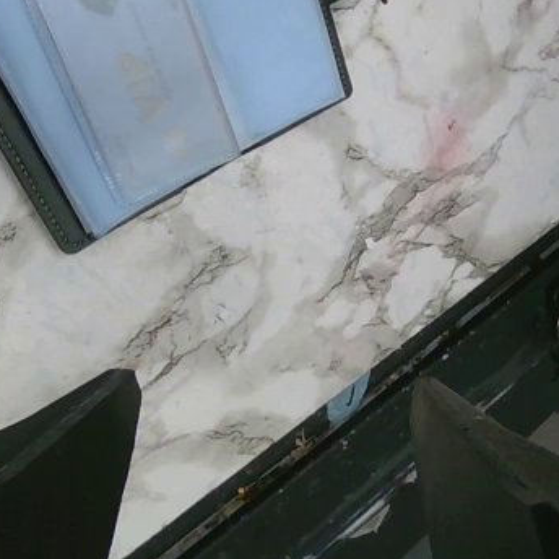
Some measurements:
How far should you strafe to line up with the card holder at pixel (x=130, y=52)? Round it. Left: 6cm
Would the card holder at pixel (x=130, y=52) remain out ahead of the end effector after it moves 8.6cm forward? Yes
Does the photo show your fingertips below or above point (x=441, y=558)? Above
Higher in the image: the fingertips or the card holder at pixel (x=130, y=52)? The card holder at pixel (x=130, y=52)
